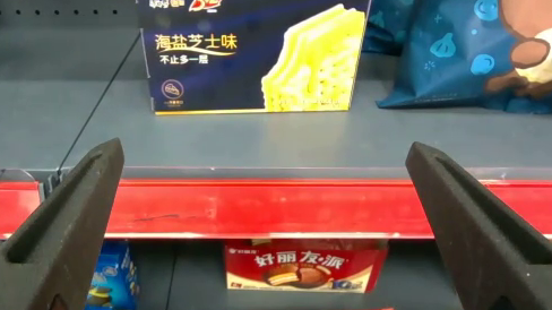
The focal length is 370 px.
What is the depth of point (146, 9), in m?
0.250
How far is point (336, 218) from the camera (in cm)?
24.9
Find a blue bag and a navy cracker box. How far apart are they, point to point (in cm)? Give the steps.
Blue bag: at (493, 28), depth: about 26.1 cm
Navy cracker box: at (252, 39), depth: about 26.9 cm
Offset in the image plane: about 17.2 cm
Depth offset = 26.9 - 26.1 = 0.8 cm
Distance = sqrt(offset in the image plane^2 + depth offset^2) = sqrt(17.2^2 + 0.8^2) = 17.2 cm
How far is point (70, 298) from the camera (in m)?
0.084
